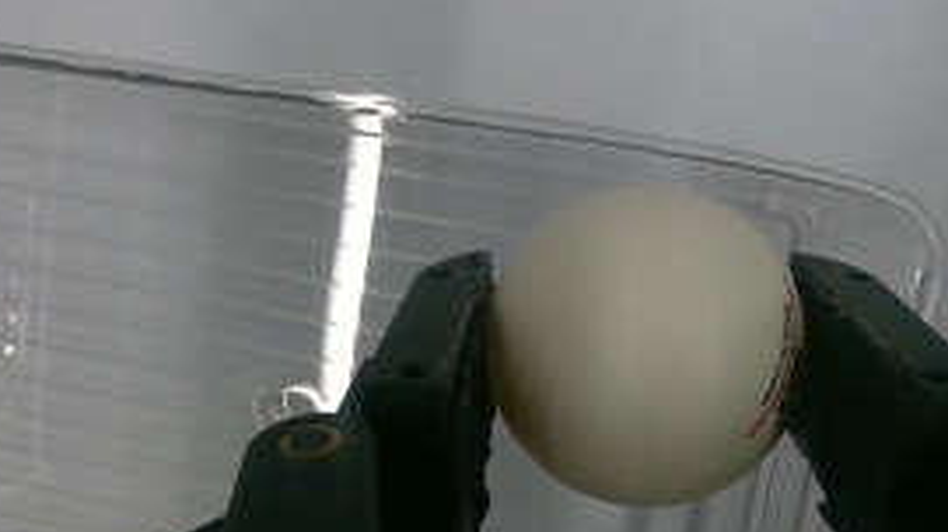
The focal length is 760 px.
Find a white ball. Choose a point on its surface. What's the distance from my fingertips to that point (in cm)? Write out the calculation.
Where the fingertips would meet: pixel (638, 316), depth ≈ 11.4 cm
White ball: pixel (641, 302), depth ≈ 7.6 cm
Forward = object depth - fingertip depth = 7.6 - 11.4 = -3.8 cm
Right of the fingertips ≈ -0.3 cm
Down from the fingertips ≈ -0.4 cm
Distance = √(forward² + right² + down²) = √((-3.8)² + (-0.3)² + (-0.4)²) = 3.8 cm
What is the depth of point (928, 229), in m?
0.188
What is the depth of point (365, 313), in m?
0.203
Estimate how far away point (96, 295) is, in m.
0.211
